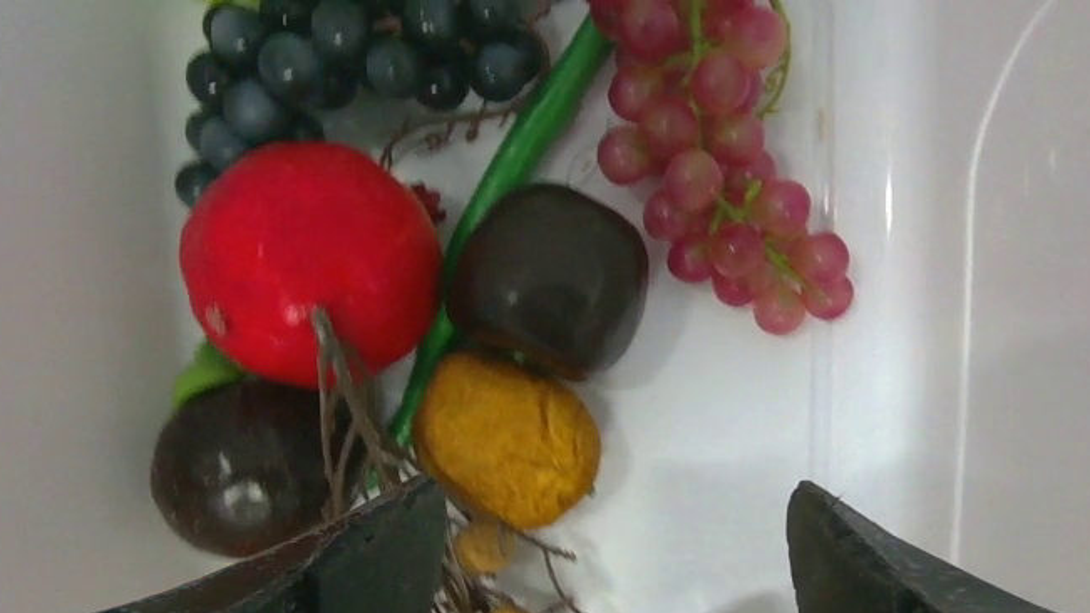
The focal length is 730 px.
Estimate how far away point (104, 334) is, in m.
0.22
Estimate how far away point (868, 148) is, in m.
0.26
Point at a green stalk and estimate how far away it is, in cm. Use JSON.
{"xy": [553, 108], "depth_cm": 24.4}
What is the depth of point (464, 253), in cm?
22.0
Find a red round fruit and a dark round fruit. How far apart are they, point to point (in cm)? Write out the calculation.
Red round fruit: at (307, 233), depth ~ 20.0 cm
Dark round fruit: at (238, 459), depth ~ 22.0 cm
Gap in the image plane ~ 7.1 cm
Depth gap = 22.0 - 20.0 = 2.0 cm
Total distance = sqrt(gap in the image plane**2 + depth gap**2) = sqrt(7.1**2 + 2.0**2) = 7.4 cm
